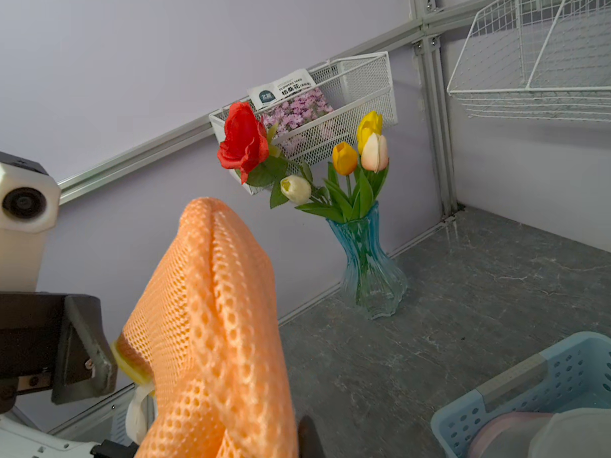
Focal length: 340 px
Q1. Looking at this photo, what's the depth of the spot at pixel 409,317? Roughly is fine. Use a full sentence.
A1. In camera coordinates, the spot at pixel 409,317 has a depth of 0.59 m.

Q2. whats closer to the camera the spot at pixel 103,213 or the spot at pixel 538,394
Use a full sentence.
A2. Between the spot at pixel 538,394 and the spot at pixel 103,213, the nearer to the camera turns out to be the spot at pixel 538,394.

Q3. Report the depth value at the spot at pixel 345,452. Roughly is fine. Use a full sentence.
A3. From the viewpoint of this photo, the spot at pixel 345,452 is 0.44 m away.

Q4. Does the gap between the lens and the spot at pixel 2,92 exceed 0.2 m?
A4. yes

